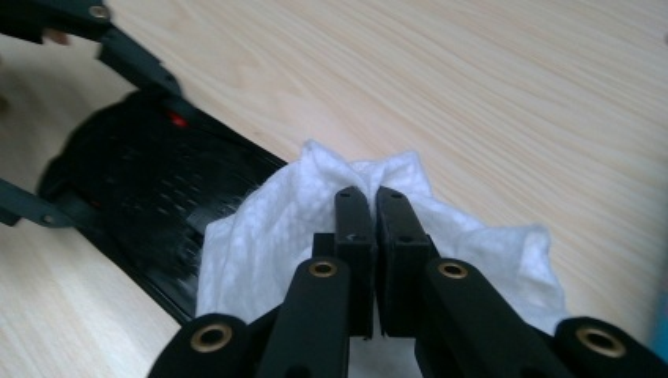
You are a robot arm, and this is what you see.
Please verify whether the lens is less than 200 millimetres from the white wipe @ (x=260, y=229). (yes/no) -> Yes.
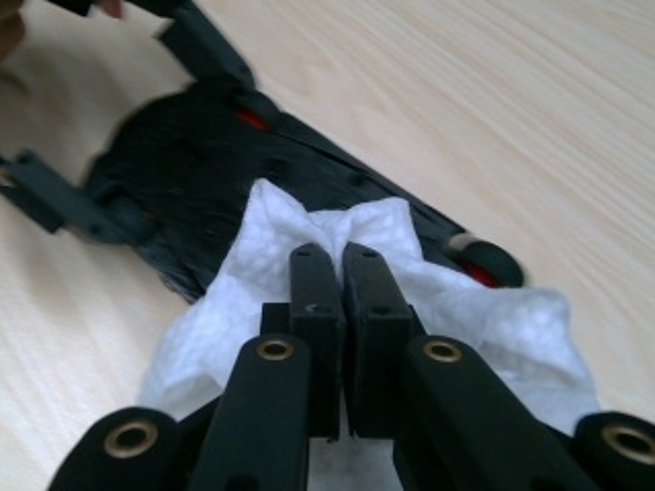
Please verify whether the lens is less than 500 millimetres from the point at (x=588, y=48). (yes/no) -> Yes.
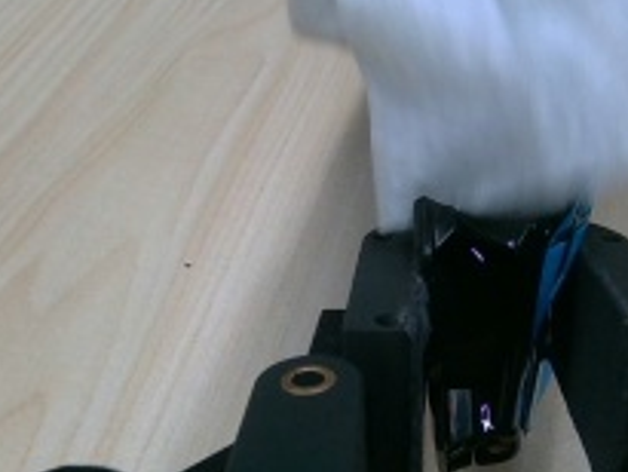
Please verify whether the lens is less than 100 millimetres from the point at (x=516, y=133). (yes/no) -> Yes.
